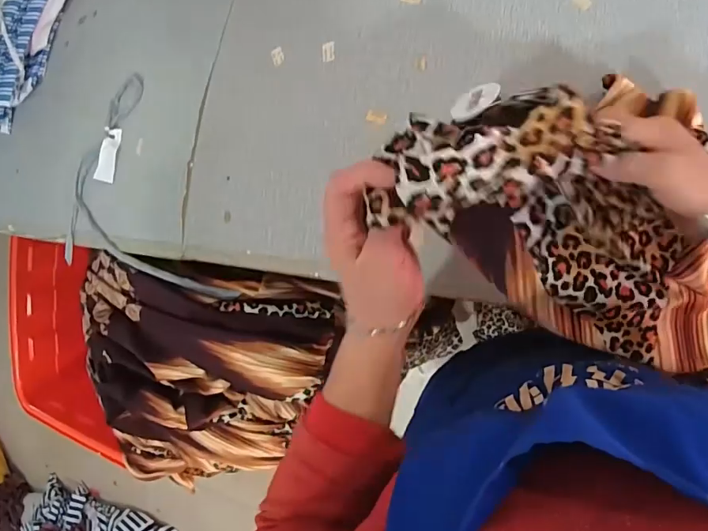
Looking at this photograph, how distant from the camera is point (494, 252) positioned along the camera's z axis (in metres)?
0.34

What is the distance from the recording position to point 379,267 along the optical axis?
0.31 meters

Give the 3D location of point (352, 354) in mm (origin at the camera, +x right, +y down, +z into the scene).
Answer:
(-2, 61, 336)

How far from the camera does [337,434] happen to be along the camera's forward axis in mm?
342

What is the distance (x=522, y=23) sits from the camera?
1.479 feet

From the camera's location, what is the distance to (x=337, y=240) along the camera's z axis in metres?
0.31

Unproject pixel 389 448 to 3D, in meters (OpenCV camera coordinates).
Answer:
(0.021, 0.131, 0.337)

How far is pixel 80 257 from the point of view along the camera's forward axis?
0.86m

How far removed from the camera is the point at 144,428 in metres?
0.76

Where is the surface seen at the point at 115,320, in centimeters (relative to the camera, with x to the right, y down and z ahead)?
(-37.5, 7.0, 68.4)

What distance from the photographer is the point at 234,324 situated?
2.090 ft

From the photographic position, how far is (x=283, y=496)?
1.140 ft
